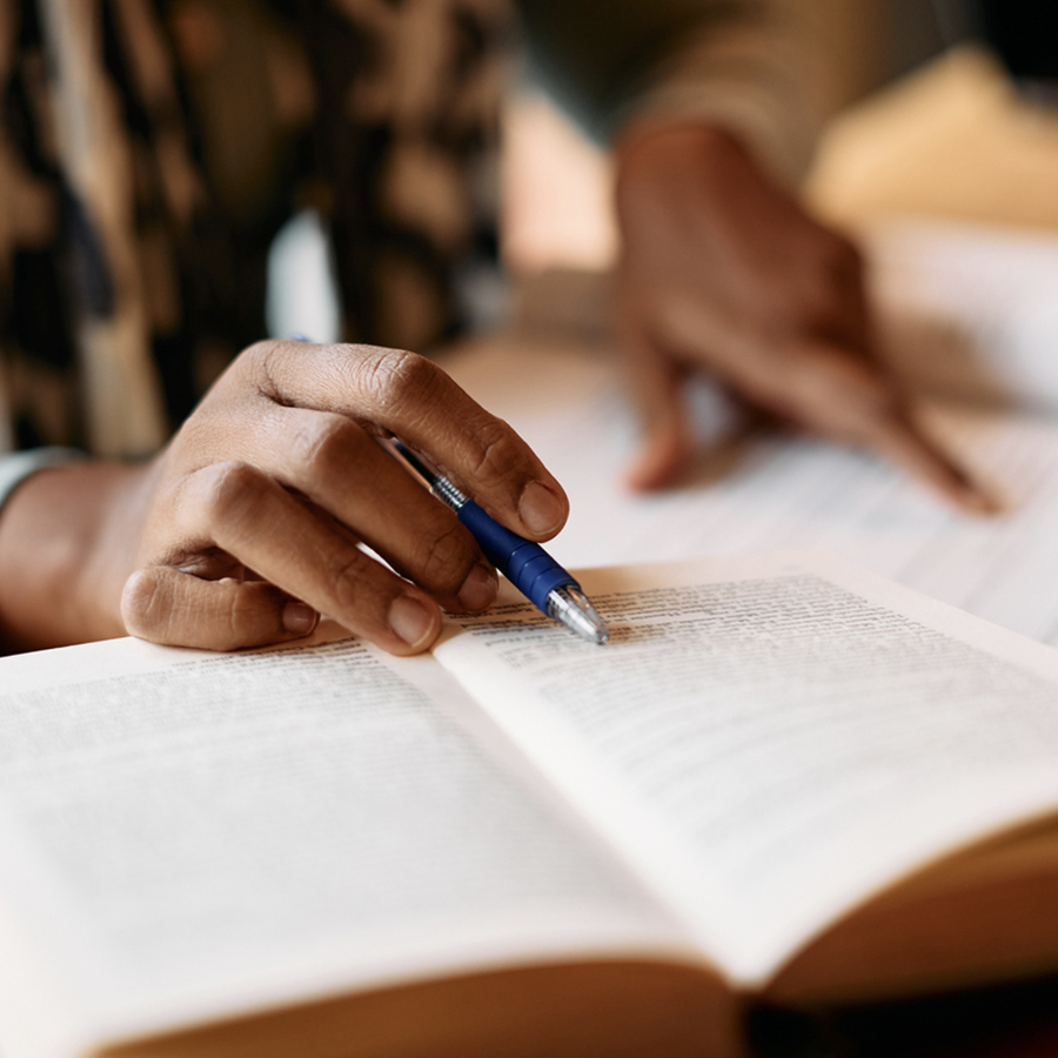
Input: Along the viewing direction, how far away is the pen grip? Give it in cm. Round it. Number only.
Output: 42
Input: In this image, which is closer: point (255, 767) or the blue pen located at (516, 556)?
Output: point (255, 767)
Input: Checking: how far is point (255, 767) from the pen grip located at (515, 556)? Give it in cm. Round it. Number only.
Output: 10
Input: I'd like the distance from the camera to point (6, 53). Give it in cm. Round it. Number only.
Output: 62
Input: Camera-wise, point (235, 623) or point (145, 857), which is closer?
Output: point (145, 857)
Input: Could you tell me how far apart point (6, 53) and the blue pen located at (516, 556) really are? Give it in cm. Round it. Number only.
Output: 35
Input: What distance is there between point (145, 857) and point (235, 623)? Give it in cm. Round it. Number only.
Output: 9
